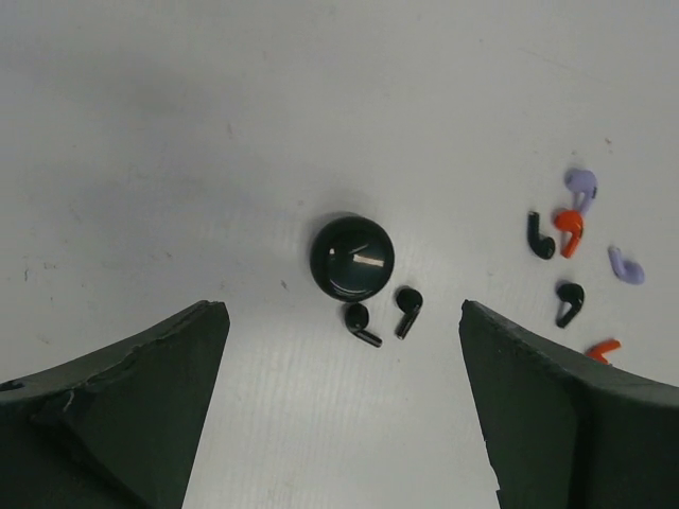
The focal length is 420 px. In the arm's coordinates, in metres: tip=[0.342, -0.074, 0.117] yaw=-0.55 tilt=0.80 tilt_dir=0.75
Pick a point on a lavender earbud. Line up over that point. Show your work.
Lavender earbud: pixel (628, 270)
Going straight down, the gripper lands at: (298, 272)
Gap right in the image: about 0.235 m
Gap up in the image: about -0.006 m
Image right, in the arm's axes = (cos(yaw), sin(yaw)) = (cos(-0.55), sin(-0.55)) = (0.853, -0.523)
Image up, in the arm's axes = (-sin(yaw), cos(yaw)) = (0.523, 0.853)
Move = gap right * image right + gap up * image up = 0.235 * (0.853, -0.523) + (-0.006) * (0.523, 0.853) = (0.197, -0.128) m
New position = tip + move = (0.342, -0.074) + (0.197, -0.128) = (0.539, -0.202) m
Length of the move = sqrt(0.197^2 + (-0.128)^2) = 0.235 m
Already lined up (within 0.02 m)? 0.235 >= 0.02, so no
